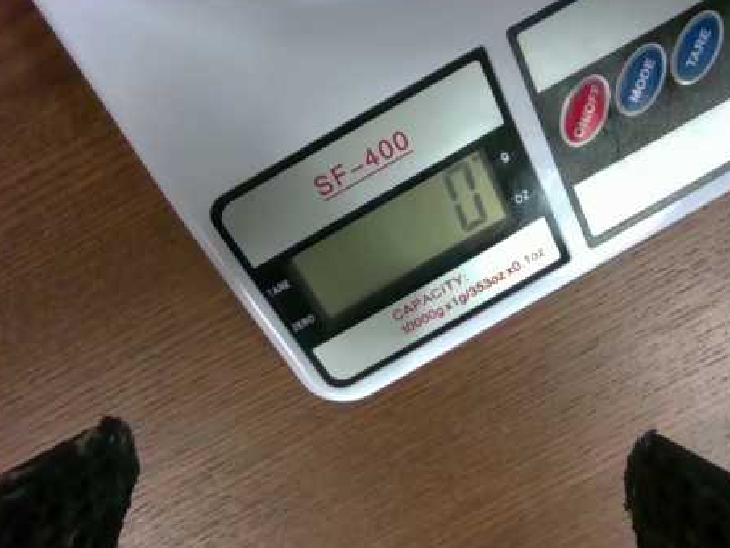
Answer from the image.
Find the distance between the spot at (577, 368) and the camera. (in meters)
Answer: 0.154 m.
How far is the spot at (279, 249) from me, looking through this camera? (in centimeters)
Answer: 11.9 cm.
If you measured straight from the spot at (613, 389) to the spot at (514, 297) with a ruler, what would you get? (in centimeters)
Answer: 5.5 cm.
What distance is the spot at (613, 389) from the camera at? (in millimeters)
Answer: 157 mm.
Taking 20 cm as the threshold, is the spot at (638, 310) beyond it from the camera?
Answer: No.
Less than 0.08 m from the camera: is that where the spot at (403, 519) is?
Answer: No.
